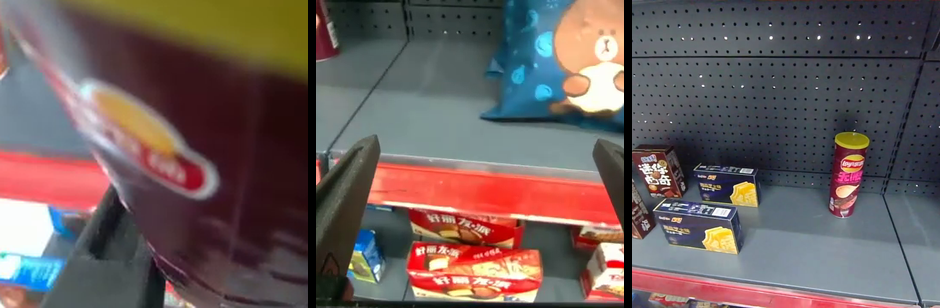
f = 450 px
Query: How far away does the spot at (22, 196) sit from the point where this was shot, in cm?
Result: 38.3cm
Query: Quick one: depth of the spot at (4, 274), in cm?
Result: 68.5cm
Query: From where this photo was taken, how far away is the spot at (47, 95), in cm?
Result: 40.3cm
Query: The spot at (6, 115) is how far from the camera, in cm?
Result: 39.0cm
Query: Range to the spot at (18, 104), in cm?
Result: 39.7cm
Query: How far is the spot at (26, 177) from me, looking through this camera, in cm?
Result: 37.1cm
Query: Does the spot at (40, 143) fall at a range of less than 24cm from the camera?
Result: no
